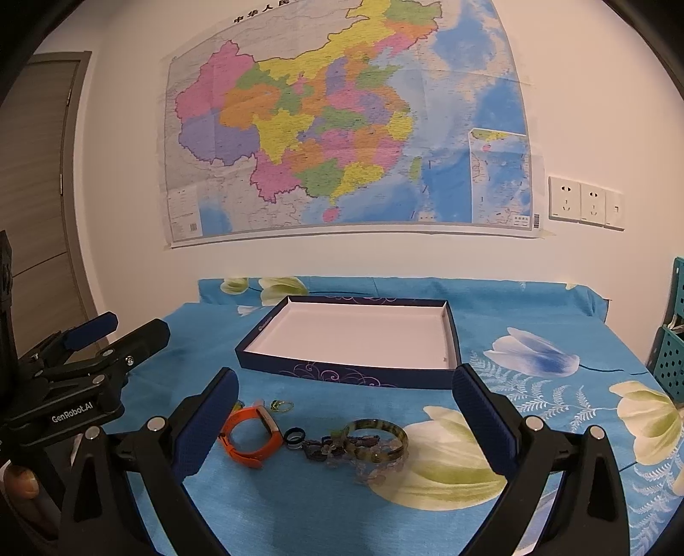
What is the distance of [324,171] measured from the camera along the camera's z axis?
18.81 inches

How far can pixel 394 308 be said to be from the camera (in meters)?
0.452

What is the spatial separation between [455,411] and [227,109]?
0.725 m

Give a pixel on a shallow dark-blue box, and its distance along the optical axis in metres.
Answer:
(355,377), 0.301 metres

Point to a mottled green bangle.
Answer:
(378, 441)

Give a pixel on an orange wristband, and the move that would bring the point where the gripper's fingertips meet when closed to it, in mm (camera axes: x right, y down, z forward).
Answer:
(250, 436), offset (-99, 111, 105)

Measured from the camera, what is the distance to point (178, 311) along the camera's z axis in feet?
1.774

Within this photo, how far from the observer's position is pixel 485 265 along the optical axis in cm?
46.9

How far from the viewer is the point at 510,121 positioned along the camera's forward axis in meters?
0.346

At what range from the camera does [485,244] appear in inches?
17.93

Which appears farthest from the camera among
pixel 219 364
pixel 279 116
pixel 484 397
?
pixel 279 116

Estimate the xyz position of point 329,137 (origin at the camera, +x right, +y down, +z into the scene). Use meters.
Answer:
(-0.028, -0.308, 0.447)

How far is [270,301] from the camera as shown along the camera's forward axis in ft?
1.911

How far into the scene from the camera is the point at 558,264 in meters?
0.420

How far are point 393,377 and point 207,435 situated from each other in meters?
0.243

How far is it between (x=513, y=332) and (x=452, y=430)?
238mm

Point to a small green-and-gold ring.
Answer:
(282, 404)

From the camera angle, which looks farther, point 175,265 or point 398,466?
point 175,265

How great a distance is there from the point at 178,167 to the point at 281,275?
433 mm

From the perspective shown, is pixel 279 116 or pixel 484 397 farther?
pixel 279 116

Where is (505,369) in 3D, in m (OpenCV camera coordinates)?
(0.213, 0.098, 0.290)

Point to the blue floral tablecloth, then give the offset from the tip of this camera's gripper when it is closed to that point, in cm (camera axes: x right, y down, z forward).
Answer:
(299, 505), offset (-3.7, 13.6, 3.4)
